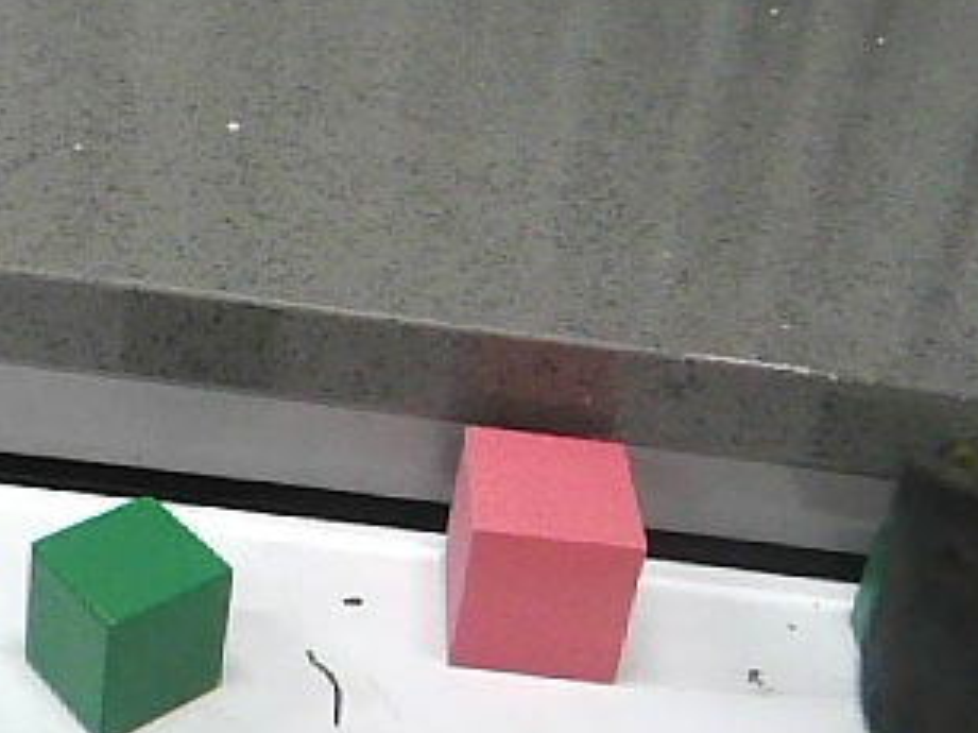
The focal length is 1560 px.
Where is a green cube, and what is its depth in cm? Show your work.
Position in the image: (132, 594)
Opposite edges: (30, 662), (227, 564)
Apparent size = √((227 - 30)² + (662 - 564)²) = 220 px
Real size ≈ 7.5 cm
Depth = focal length · real size / apparent size = 1560 · 7.5 / 220 = 53.2 cm
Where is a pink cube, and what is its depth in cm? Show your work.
Position in the image: (549, 524)
Opposite edges: (532, 673), (558, 439)
Apparent size = √((558 - 532)² + (673 - 439)²) = 235 px
Real size ≈ 8.1 cm
Depth = focal length · real size / apparent size = 1560 · 8.1 / 235 = 53.8 cm
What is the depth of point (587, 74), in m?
0.819
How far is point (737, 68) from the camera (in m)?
0.856
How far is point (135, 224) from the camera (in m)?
0.612
